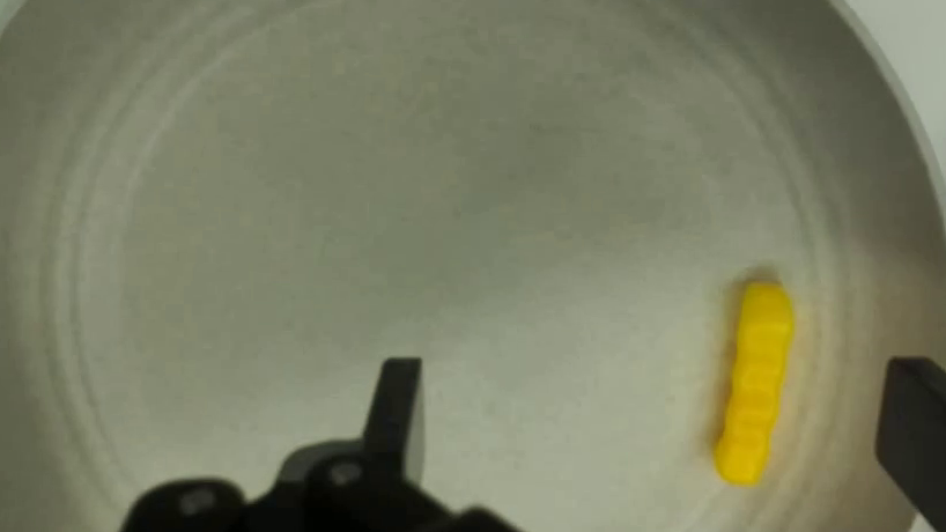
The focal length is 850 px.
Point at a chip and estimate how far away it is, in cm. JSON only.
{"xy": [754, 383], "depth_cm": 21.8}
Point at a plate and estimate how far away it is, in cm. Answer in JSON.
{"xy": [457, 148], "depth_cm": 22.1}
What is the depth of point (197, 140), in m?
0.226
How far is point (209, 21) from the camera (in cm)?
21.6
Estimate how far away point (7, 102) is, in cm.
21.5
